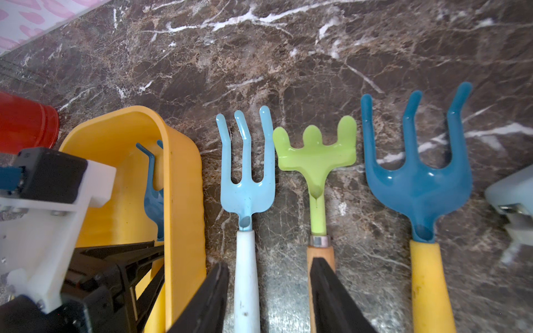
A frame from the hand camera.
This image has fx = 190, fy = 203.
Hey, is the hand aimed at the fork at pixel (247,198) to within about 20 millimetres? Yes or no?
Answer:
No
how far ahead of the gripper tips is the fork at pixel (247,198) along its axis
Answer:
97 millimetres
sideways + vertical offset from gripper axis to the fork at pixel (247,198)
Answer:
Left: 19 millimetres, down: 26 millimetres
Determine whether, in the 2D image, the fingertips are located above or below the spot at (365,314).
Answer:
Above
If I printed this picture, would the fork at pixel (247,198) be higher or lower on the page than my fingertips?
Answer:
Higher
